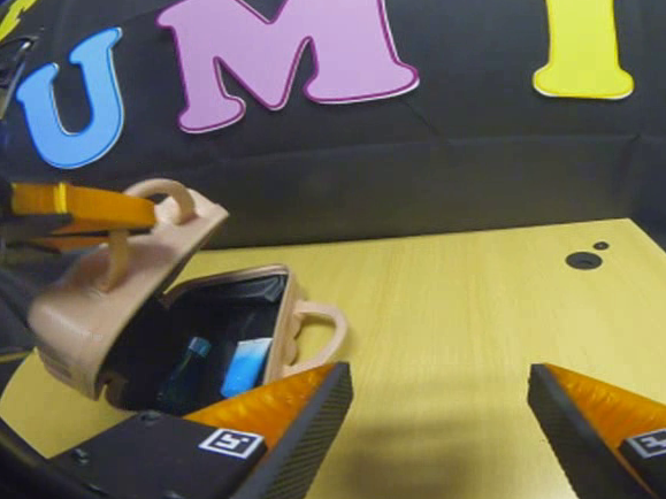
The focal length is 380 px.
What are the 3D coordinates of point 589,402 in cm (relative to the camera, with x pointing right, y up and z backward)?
(8.1, -6.1, -9.0)

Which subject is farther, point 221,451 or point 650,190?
point 650,190

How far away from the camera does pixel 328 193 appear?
23.09 inches

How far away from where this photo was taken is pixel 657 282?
0.355 m

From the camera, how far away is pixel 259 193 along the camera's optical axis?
0.605 m

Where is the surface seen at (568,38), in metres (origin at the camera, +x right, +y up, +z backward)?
(0.296, 0.331, -0.342)

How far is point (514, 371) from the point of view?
0.334 meters

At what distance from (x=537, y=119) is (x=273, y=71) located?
1.268ft

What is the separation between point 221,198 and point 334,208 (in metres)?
0.202

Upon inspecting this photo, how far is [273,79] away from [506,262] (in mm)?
462

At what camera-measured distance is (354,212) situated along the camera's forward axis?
1.989 ft

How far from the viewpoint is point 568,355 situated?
1.062 feet

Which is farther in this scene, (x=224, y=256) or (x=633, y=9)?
(x=224, y=256)

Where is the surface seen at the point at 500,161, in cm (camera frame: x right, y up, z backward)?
(24.5, 15.1, -49.0)

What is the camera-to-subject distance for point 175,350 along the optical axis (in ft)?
1.627

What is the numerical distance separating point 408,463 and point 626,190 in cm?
57.8

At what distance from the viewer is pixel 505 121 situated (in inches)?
17.51

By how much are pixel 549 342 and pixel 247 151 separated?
51.8 cm

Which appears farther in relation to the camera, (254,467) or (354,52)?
(354,52)

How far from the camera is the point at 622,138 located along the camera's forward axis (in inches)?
16.09

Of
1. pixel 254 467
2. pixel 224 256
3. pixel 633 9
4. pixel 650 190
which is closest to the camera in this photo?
pixel 254 467

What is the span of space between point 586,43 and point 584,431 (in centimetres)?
53.6

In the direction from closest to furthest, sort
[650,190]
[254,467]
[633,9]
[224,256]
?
1. [254,467]
2. [633,9]
3. [650,190]
4. [224,256]
